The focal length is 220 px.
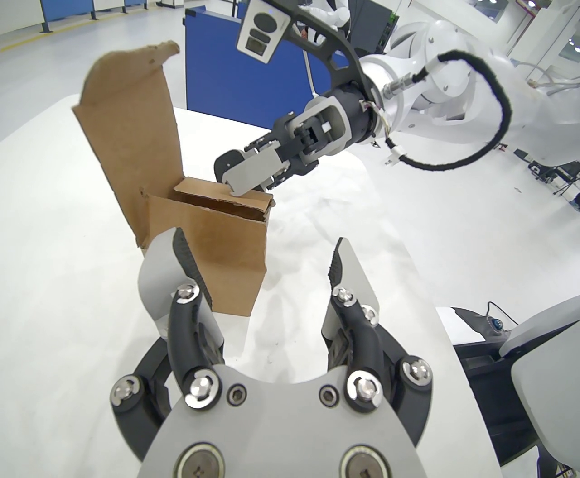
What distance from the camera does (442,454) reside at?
17.0 centimetres

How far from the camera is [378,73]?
0.634 ft

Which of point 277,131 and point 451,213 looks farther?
point 451,213

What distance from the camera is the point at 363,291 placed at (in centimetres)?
9.2

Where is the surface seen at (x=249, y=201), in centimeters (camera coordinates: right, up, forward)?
(-2.6, 3.5, 17.6)

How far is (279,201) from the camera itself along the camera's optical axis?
1.068 feet

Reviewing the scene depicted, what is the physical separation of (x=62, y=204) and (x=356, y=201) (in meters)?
0.409

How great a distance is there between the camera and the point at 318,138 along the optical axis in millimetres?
176

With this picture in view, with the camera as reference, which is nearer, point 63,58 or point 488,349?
point 488,349

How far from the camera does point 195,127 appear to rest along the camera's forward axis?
391mm

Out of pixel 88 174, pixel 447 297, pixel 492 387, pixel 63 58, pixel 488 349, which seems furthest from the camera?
pixel 63 58

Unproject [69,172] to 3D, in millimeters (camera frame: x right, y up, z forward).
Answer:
(-264, 90, 252)

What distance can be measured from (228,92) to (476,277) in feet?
6.601

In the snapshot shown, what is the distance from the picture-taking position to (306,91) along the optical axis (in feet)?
2.505

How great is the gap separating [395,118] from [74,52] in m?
3.776

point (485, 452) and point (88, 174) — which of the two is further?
point (88, 174)

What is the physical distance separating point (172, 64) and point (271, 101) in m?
2.860

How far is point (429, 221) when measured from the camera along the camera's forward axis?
6.219 feet

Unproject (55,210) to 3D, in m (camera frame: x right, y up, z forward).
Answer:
(-0.243, 0.037, 0.217)

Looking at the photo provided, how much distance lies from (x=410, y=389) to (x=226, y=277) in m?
0.142

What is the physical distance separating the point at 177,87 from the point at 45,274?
281.2 cm

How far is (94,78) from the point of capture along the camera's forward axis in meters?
0.085

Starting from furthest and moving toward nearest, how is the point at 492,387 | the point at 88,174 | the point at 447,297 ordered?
the point at 447,297, the point at 492,387, the point at 88,174
